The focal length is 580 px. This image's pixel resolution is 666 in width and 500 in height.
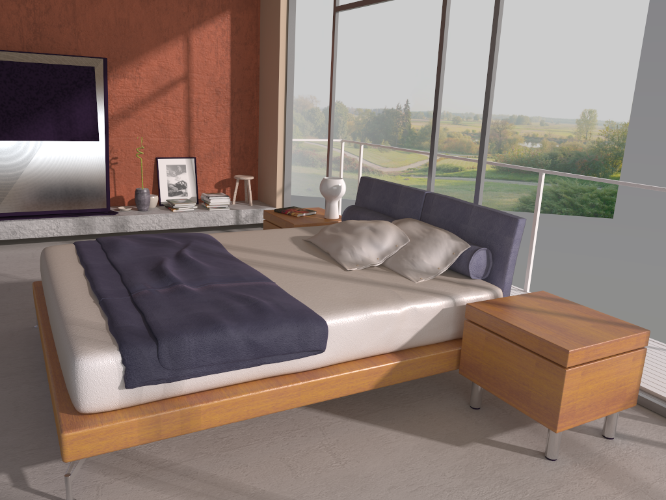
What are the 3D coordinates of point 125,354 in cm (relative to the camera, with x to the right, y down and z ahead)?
(-79, 40, 221)

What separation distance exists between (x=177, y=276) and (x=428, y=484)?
5.18 ft

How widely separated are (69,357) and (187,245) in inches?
59.7

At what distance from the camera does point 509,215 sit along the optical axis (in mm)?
3310

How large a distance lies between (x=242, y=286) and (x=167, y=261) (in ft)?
1.77

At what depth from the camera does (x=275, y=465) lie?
248cm

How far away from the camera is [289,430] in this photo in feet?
9.01

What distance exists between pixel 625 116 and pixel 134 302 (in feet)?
74.6

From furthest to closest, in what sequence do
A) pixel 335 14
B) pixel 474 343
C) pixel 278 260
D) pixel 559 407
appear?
pixel 335 14 > pixel 278 260 > pixel 474 343 > pixel 559 407

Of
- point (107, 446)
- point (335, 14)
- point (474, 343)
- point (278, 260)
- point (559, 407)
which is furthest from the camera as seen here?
point (335, 14)

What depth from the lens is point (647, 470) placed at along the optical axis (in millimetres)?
2562

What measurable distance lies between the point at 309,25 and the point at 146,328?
22187 millimetres

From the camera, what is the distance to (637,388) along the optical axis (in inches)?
107

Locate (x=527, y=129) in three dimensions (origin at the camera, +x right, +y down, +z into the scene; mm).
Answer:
(7466, -4599, 22105)

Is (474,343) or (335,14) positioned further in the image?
(335,14)

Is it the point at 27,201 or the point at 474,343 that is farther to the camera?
the point at 27,201

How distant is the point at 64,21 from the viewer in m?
5.88

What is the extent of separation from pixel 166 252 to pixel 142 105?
11.7ft

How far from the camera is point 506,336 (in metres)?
2.70

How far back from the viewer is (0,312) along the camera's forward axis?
402 centimetres

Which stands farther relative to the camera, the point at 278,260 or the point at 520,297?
the point at 278,260

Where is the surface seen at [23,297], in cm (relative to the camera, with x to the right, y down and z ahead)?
(-233, 35, 433)

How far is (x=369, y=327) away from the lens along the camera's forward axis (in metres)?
2.77
